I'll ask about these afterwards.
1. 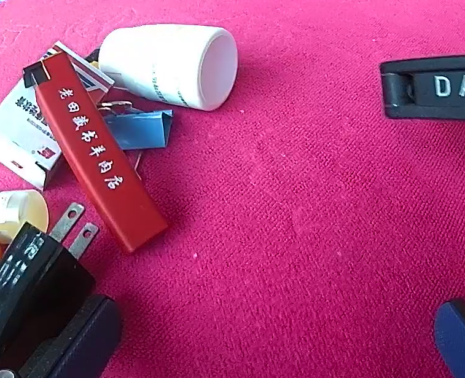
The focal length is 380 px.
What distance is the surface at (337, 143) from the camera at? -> Depth: 15.5 centimeters.
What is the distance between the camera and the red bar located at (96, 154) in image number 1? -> Maybe 12.4 centimeters.
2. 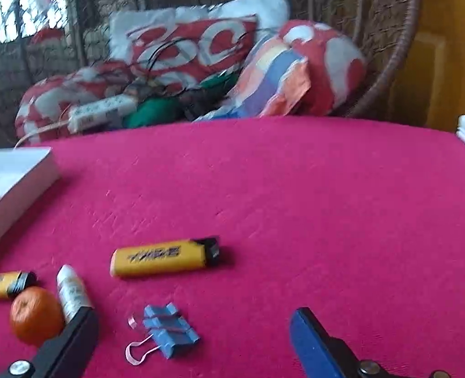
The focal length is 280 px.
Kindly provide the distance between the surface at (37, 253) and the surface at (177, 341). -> Approximately 17.4 centimeters.
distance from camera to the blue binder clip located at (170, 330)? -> It's about 13.9 centimeters away.
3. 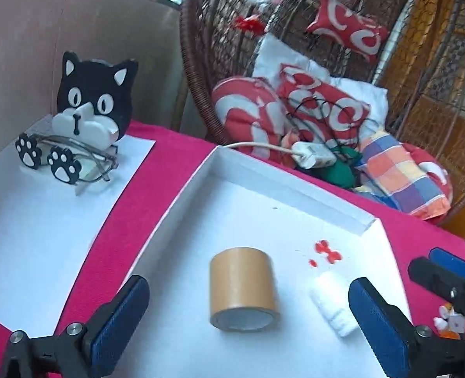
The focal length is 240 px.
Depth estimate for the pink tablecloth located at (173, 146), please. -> I'd estimate 34.6 centimeters.
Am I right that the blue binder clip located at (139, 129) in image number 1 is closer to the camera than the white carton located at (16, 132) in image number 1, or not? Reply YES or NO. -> NO
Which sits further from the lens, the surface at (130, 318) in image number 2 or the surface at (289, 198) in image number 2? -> I think the surface at (289, 198) in image number 2.
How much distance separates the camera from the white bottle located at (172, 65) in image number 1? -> 14.9 centimeters.
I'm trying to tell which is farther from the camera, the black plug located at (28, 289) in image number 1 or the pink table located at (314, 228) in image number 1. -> The pink table, by depth.
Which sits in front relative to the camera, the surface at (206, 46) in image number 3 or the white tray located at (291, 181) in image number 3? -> The nearer one is the white tray located at (291, 181) in image number 3.
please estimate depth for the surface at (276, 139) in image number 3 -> The surface at (276, 139) in image number 3 sits about 42.6 centimeters away.
